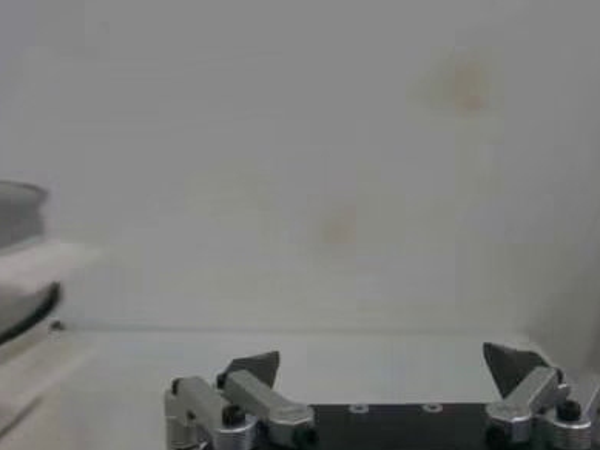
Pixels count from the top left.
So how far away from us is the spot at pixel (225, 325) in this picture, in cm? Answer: 68.2 cm
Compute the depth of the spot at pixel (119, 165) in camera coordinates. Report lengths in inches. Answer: 25.8 in
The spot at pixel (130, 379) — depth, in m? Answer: 0.561 m
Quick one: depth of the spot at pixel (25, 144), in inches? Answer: 26.0 in
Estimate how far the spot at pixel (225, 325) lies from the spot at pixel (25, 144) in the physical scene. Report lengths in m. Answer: 0.330 m
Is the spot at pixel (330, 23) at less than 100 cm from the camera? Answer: Yep
